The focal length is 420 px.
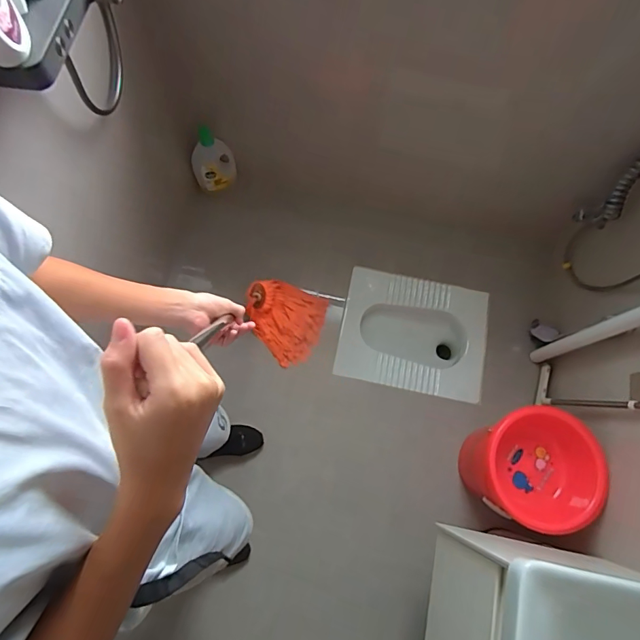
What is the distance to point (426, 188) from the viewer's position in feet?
5.928

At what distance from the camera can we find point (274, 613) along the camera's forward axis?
5.003 feet

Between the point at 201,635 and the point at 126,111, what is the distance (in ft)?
6.148

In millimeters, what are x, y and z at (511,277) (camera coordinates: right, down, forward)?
(773, -170, 1730)

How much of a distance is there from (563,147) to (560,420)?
97.0cm

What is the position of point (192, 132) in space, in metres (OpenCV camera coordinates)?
(-0.486, -0.715, 1.632)

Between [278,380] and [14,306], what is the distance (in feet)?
4.223

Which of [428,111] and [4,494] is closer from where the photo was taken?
[4,494]

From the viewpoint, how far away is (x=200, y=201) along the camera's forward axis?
1.826m

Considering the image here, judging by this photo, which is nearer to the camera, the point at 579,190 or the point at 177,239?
the point at 579,190

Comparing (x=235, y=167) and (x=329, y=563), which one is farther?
(x=235, y=167)

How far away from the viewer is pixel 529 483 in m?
1.272

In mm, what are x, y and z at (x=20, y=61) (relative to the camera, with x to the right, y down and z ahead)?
(-445, -383, 634)

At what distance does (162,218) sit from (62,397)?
1.584 metres

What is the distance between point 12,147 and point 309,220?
1.194 metres

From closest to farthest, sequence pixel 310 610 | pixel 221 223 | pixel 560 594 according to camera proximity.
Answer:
pixel 560 594
pixel 310 610
pixel 221 223

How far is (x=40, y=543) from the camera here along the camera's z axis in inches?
10.40

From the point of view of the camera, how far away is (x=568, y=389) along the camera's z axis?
1.481m

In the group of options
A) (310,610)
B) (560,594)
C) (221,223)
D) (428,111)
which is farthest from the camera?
(221,223)

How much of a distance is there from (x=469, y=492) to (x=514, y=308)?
0.746 meters

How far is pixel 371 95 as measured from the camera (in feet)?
5.567

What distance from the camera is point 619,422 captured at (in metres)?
1.211

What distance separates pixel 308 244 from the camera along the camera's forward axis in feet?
6.441
